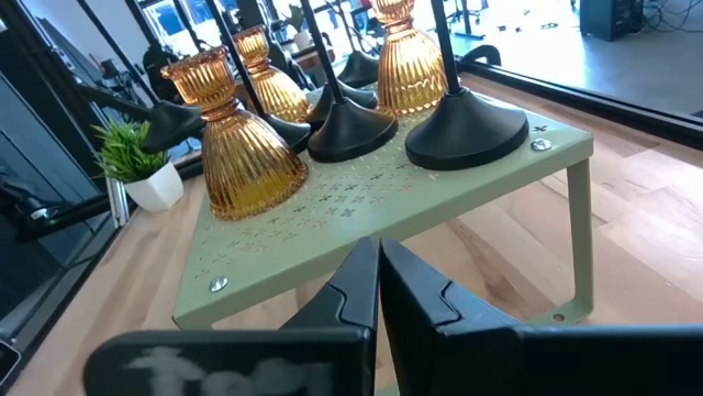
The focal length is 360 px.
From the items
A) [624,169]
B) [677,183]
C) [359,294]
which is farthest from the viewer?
[624,169]

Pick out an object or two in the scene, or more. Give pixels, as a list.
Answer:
- amber glass holders (237, 143)

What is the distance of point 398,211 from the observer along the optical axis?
0.17 metres

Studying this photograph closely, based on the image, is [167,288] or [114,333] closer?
[114,333]

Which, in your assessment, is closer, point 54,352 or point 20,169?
point 54,352

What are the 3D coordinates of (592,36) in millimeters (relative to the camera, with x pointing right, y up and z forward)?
(2198, 1436, 3208)

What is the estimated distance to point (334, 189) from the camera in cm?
21.2

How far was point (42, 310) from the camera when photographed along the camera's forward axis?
2.33 metres

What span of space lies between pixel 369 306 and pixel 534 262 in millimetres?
273

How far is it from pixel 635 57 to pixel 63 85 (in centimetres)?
334.0

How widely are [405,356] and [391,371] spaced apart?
20.4 centimetres

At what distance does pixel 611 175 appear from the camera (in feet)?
1.13

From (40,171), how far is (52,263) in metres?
0.72

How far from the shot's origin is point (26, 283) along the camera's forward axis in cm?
257.8

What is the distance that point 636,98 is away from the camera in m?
2.10

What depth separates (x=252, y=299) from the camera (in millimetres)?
164

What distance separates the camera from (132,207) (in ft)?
2.33

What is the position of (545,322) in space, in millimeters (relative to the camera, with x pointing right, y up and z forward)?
(135, -88, 246)
